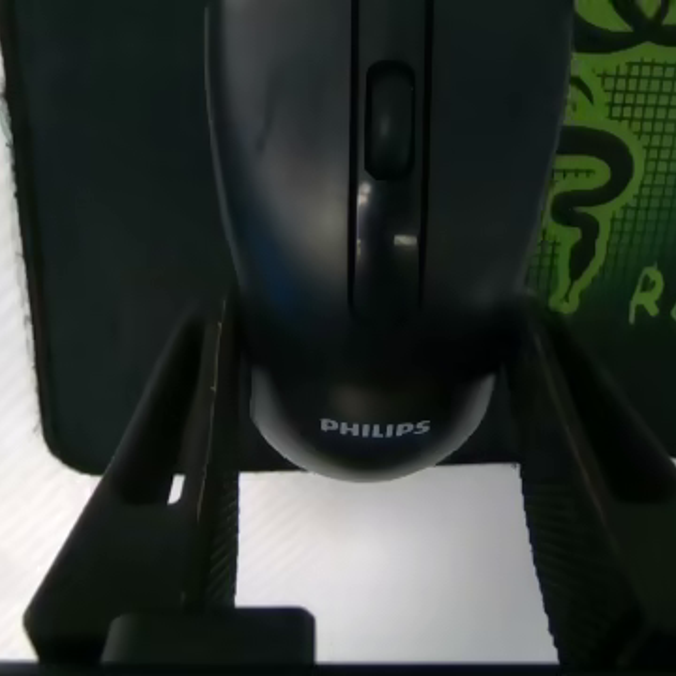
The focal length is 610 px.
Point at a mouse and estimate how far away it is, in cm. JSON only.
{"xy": [387, 100], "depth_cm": 8.8}
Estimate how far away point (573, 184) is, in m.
0.179
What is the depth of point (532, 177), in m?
0.098
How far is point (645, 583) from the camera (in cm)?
6.7
